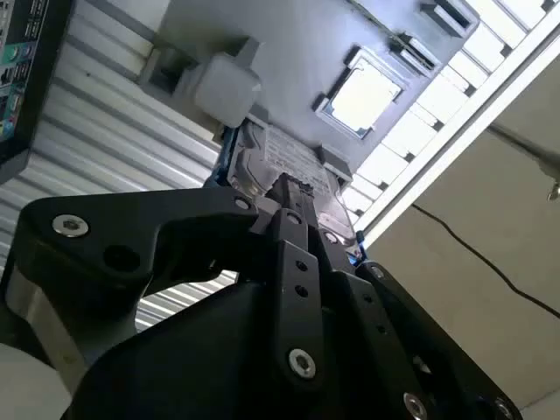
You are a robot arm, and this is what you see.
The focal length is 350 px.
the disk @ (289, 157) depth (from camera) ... 27.2 cm
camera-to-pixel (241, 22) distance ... 27.7 cm
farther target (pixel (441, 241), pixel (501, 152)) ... pixel (441, 241)
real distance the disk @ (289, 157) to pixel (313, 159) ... 4.0 cm
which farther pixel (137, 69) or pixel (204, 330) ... pixel (137, 69)
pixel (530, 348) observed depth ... 187.4 cm
